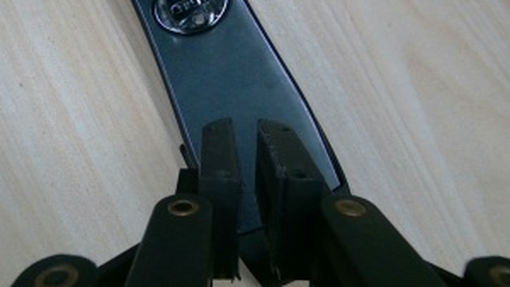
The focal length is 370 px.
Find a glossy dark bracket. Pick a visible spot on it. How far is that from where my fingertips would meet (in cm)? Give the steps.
Where the fingertips would meet: pixel (241, 148), depth ≈ 11.2 cm
Glossy dark bracket: pixel (223, 72), depth ≈ 13.3 cm
Ahead = object depth − fingertip depth = 13.3 − 11.2 = 2.1 cm
Right of the fingertips ≈ -0.5 cm
Down from the fingertips ≈ -2.6 cm
Total distance = √(ahead² + right² + down²) = √(2.1² + (-0.5)² + (-2.6)²) = 3.4 cm
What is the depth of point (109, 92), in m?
0.147
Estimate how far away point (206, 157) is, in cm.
8.1
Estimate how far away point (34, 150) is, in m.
0.143
